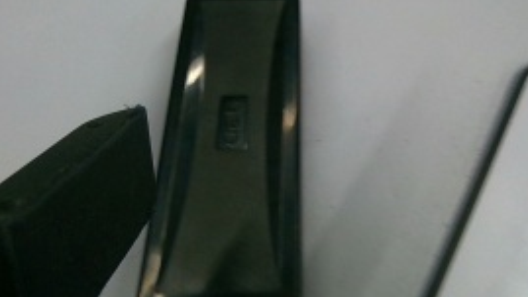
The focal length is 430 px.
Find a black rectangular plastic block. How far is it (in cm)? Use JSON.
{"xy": [222, 266], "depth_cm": 13.6}
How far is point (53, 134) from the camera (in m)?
0.18
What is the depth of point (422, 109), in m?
0.19
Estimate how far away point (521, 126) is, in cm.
18.5
